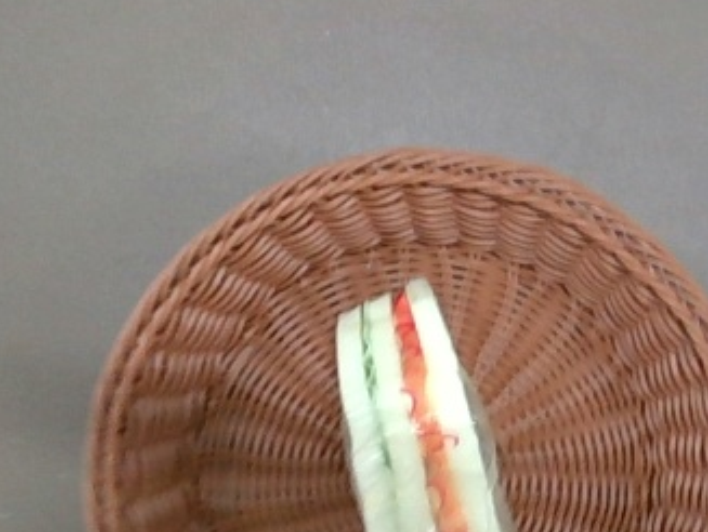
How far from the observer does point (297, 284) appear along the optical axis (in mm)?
402

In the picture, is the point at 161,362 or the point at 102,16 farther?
the point at 102,16

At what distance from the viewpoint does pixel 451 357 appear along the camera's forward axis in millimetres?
337

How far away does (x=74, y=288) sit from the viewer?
1.386ft

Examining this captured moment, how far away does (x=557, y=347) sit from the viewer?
1.269 feet

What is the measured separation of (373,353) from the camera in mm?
356

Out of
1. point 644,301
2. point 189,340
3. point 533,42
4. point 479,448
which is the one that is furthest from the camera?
point 533,42

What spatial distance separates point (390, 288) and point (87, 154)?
0.524 feet

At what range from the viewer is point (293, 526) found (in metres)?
0.397

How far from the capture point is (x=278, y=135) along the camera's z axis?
417 millimetres

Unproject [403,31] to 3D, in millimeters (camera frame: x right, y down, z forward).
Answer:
(25, -111, 413)

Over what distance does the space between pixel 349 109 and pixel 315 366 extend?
12.5cm

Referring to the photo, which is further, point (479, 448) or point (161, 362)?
point (161, 362)

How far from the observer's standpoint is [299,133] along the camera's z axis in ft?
1.365

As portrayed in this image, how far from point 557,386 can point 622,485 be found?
0.191 feet

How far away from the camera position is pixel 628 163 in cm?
40.3

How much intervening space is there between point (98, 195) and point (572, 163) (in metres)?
0.229

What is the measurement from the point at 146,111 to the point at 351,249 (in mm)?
121

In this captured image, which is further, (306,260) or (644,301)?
(306,260)

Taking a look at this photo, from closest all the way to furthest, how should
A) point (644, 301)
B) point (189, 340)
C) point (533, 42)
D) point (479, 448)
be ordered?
point (479, 448) → point (644, 301) → point (189, 340) → point (533, 42)

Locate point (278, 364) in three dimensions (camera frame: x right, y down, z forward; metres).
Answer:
(-0.035, 0.047, 0.400)

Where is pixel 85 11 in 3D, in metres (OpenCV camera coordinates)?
(-0.126, -0.119, 0.426)
